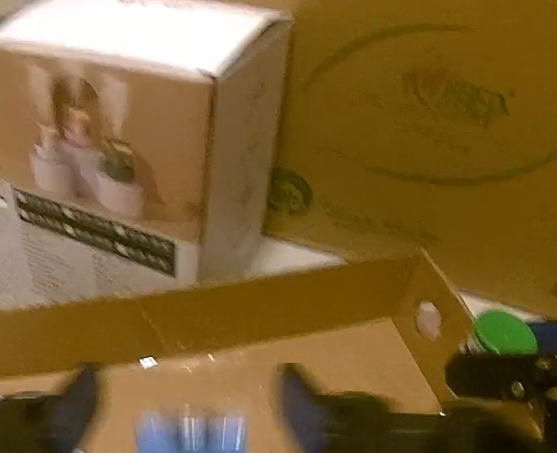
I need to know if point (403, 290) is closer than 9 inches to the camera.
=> no
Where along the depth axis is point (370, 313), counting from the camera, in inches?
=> I'd say 13.4 inches.
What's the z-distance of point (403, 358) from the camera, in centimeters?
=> That's 32.9 centimeters.
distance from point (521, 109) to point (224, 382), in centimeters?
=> It's about 25.7 centimeters.
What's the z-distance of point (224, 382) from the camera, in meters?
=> Point (224, 382) sits about 0.291 meters away.
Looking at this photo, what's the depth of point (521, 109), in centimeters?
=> 29.6 centimeters, roughly.
